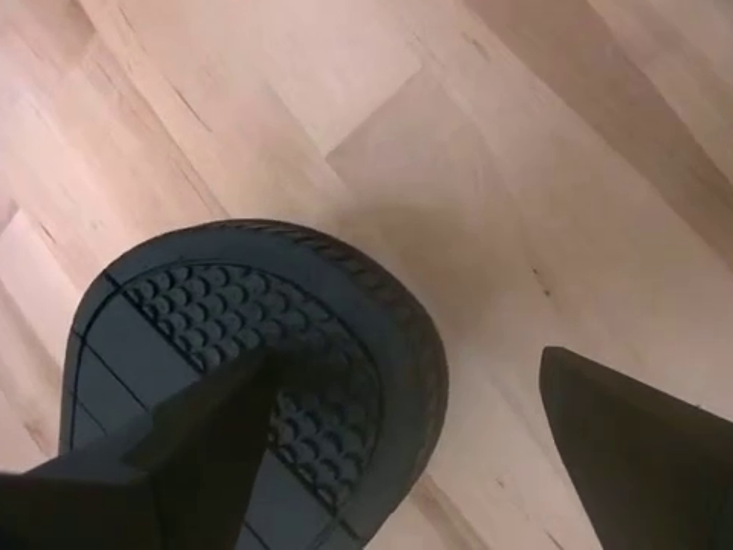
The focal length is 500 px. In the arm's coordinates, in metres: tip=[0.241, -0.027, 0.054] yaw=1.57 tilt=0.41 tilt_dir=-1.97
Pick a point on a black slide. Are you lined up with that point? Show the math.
Black slide: pixel (229, 291)
Going straight down, the gripper lands at: (415, 362)
Offset right in the image ~ -0.041 m
Offset up in the image ~ 0.015 m
Image right, in the arm's axes = (cos(yaw), sin(yaw)) = (cos(1.57), sin(1.57)) = (0.001, 1.000)
Image up, in the arm's axes = (-sin(yaw), cos(yaw)) = (-1.000, 0.001)
Move = offset right * image right + offset up * image up = -0.041 * (0.001, 1.000) + 0.015 * (-1.000, 0.001) = (-0.015, -0.041) m
Goal = tip + move = (0.241, -0.027) + (-0.015, -0.041) = (0.226, -0.068) m
Length of the move = sqrt((-0.015)**2 + (-0.041)**2) = 0.044 m
Lined up (within 0.02 m)? 0.044 >= 0.02, so no
